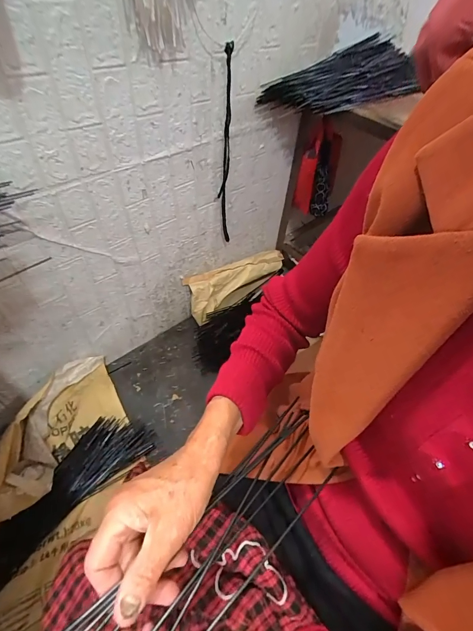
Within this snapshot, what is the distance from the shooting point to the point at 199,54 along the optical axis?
722mm

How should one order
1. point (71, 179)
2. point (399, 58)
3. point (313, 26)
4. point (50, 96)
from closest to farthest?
point (50, 96) → point (71, 179) → point (313, 26) → point (399, 58)

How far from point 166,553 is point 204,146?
3.019 feet

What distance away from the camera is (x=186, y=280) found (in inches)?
48.47

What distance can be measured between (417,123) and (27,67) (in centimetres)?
70.7

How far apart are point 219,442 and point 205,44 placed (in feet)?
2.568

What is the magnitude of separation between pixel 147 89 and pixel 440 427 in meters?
0.821

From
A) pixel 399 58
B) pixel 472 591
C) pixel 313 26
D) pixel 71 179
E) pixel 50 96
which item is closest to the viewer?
pixel 472 591

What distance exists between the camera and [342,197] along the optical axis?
148.0 centimetres

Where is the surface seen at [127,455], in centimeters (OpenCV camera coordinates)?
(-34.5, 44.1, 102.0)

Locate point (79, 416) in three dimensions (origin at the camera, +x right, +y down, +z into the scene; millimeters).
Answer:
(-536, 344, 1100)

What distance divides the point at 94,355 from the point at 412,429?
3.694ft

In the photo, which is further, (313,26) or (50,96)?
(313,26)

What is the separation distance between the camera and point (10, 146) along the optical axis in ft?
2.062

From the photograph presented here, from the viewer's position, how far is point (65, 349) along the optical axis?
105.3 centimetres

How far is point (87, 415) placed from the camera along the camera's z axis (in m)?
1.098

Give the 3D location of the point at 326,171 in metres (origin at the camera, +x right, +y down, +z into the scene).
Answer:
(0.332, -0.533, 1.192)

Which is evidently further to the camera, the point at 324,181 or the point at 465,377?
the point at 324,181

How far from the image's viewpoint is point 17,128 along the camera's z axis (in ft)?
2.052

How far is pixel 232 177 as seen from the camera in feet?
3.398

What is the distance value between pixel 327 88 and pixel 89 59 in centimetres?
61.2

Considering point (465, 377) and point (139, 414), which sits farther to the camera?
point (139, 414)

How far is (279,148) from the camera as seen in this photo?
109.1 cm
